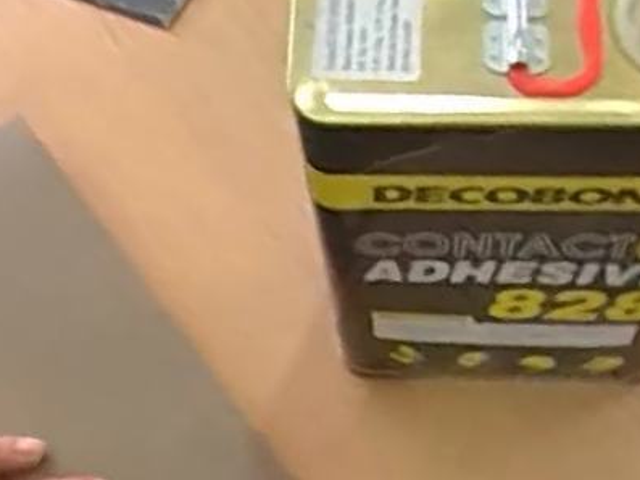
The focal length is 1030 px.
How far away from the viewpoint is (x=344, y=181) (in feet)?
1.14

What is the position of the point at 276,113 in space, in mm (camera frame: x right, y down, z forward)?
(-24, -71, 587)

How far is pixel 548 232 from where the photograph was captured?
1.225 ft

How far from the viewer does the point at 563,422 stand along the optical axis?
50.3 centimetres

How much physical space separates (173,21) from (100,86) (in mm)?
63

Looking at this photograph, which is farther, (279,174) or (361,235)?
(279,174)

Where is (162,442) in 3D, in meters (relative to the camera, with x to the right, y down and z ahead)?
(-0.076, 0.098, 0.513)

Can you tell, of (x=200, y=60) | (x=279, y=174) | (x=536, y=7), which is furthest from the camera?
(x=200, y=60)

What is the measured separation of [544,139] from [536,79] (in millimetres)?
41

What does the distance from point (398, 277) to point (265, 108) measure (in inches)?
8.21

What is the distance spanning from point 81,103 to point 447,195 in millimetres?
332

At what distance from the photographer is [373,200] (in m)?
0.36

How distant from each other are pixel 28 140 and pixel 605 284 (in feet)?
1.10

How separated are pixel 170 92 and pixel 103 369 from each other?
0.17 meters

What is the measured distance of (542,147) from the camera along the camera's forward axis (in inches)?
14.06

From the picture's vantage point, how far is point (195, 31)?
0.64 m

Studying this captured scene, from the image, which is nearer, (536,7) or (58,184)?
(536,7)

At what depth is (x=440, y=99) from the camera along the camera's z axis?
1.086 feet

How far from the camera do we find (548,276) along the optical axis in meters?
0.41

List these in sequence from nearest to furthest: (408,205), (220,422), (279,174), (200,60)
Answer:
(408,205) → (220,422) → (279,174) → (200,60)

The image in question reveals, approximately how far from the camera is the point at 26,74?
635 millimetres

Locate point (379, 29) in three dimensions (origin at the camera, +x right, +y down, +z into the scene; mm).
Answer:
(19, -68, 333)

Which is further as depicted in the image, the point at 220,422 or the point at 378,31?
the point at 220,422
